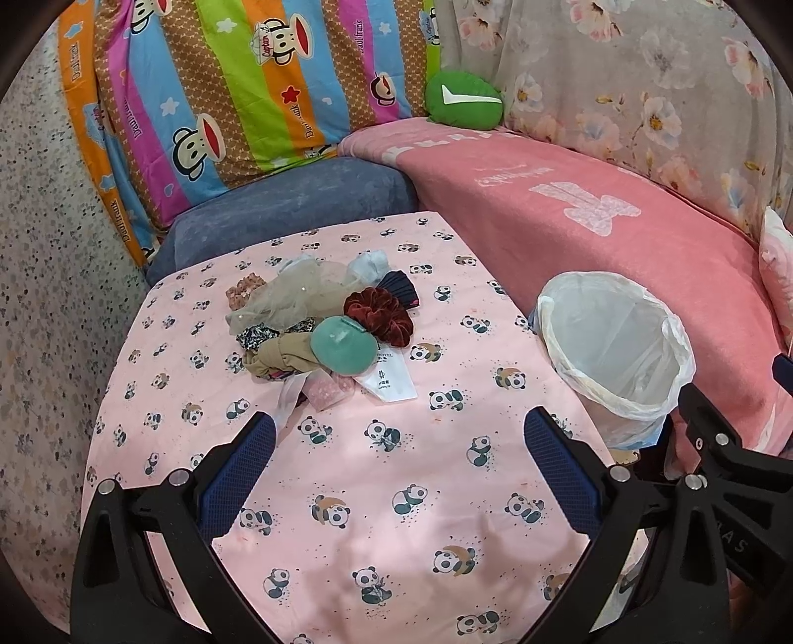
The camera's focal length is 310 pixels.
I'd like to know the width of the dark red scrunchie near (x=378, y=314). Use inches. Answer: 3.2
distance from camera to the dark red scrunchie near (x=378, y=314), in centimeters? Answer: 33.0
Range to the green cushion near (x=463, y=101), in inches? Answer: 41.4
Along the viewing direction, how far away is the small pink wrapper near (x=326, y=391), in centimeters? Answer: 30.7
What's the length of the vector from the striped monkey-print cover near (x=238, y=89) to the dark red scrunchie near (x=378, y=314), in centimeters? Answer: 93.9
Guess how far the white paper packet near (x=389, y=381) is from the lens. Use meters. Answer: 0.316
